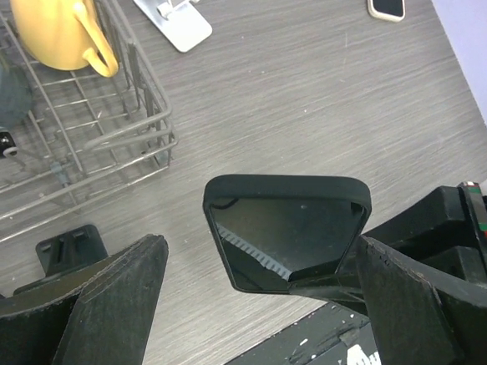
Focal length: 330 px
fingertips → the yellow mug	338mm.
